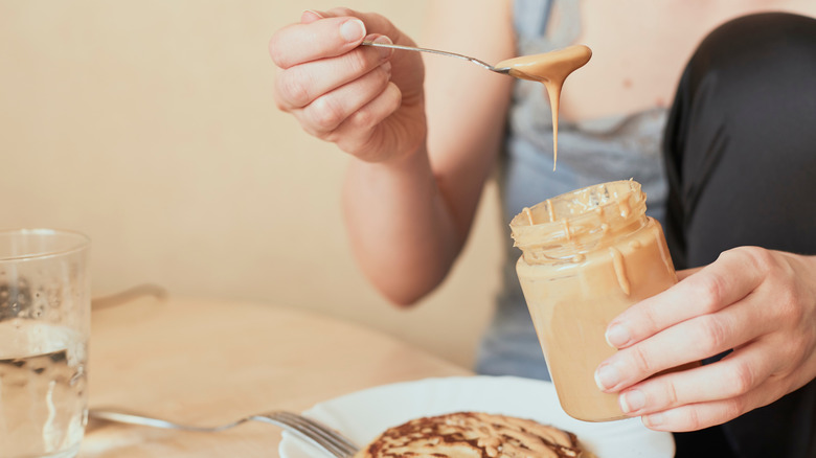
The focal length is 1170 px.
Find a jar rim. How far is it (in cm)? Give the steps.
Pixel: (579, 214)
Edge pixels: (511, 233), (644, 195)
Size in pixels = √((644 − 511)² + (233 − 195)²) = 138 px
Actual size ≈ 6.6 cm
Distance = focal length × actual size / size in pixels = 1170 × 6.6 / 138 = 56.0 cm
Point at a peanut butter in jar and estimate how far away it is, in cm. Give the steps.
Pixel: (588, 282)
Edge pixels: (571, 414), (601, 184)
Size in pixels = √((601 − 571)² + (414 − 184)²) = 232 px
Actual size ≈ 10.8 cm
Distance = focal length × actual size / size in pixels = 1170 × 10.8 / 232 = 54.5 cm
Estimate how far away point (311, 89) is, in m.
0.573
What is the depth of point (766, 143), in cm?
67.0
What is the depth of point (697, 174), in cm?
70.5
